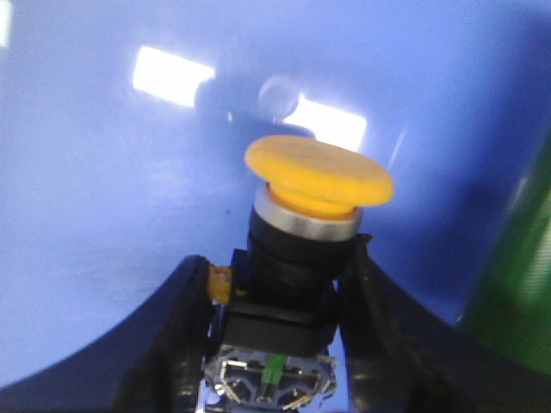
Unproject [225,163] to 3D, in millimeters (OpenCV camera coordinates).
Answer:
(-21, -10, 174)

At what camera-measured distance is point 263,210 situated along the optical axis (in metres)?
0.110

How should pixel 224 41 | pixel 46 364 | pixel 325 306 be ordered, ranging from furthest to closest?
pixel 46 364 > pixel 224 41 > pixel 325 306

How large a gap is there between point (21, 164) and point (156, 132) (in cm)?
5.5

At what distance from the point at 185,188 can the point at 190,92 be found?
0.128 feet

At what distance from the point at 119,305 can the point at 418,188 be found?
138 millimetres

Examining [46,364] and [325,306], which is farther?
[46,364]

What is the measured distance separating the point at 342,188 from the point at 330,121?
72 millimetres

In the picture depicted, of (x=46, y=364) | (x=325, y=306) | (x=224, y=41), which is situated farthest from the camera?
(x=46, y=364)

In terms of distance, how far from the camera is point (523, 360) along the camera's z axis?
0.418 feet

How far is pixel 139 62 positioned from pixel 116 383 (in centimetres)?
13.0

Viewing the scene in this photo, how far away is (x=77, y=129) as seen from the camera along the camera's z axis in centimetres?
16.8

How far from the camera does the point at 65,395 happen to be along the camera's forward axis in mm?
60

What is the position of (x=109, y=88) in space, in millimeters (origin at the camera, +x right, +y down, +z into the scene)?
(-65, -39, 165)

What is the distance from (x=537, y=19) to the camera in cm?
16.2

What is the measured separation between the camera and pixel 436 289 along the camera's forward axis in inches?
7.52

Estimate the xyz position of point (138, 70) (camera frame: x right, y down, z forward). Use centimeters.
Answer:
(-5.3, -4.5, 16.4)

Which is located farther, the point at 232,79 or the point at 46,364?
the point at 46,364

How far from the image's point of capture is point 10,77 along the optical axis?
162mm

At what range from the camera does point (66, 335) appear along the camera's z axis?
18.6 centimetres

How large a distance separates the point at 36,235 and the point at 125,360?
130mm

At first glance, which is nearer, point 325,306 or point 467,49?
point 325,306

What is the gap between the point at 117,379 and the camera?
6.4cm
